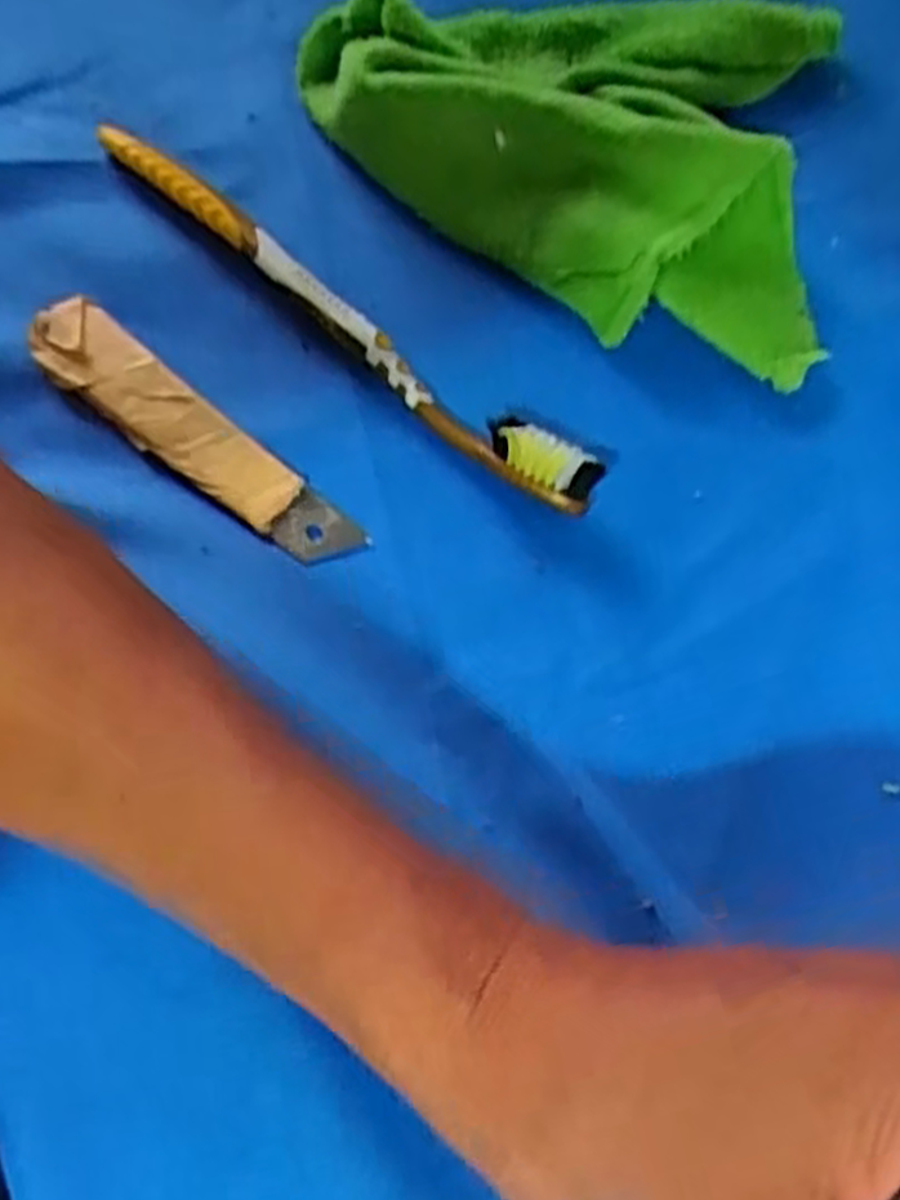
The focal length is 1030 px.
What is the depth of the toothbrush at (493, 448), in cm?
29.1
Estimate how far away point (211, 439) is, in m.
0.285
